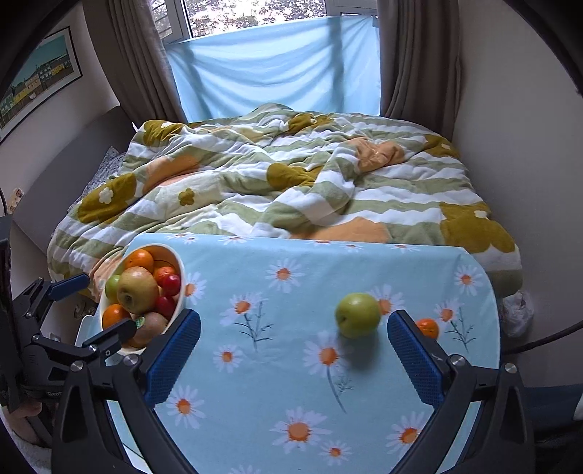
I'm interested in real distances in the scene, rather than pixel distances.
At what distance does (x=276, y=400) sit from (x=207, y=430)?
10.4 centimetres

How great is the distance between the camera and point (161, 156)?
772 mm

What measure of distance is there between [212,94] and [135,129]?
25.11 inches

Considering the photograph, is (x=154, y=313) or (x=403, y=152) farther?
(x=403, y=152)

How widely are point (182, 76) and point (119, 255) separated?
124.6 centimetres

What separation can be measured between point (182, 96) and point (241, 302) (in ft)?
5.102

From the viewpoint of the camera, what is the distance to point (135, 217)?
0.690 meters

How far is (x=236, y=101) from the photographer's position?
1213mm

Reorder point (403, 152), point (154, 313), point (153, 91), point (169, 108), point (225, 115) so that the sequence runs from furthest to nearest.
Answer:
point (225, 115), point (169, 108), point (153, 91), point (403, 152), point (154, 313)

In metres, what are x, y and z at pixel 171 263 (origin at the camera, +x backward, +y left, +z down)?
(-0.340, 0.203, 0.024)

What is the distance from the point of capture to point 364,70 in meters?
0.957

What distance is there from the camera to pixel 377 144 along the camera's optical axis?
77.2 centimetres

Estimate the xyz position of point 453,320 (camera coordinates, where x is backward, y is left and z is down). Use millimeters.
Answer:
(-240, -225, 99)

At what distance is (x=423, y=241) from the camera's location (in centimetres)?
46.9

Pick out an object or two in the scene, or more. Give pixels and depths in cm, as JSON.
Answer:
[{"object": "tablecloth", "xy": [254, 401], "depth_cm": 22.2}, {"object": "cream bowl", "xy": [180, 288], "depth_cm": 29.0}, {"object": "small loose tangerine", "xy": [427, 327], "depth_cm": 21.7}, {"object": "loose green apple", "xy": [358, 315], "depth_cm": 22.7}, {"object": "green-striped flowered quilt", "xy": [291, 182], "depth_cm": 67.4}]

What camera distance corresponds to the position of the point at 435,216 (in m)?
0.494

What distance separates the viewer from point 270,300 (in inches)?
11.78

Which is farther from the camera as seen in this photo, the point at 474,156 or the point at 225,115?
the point at 225,115
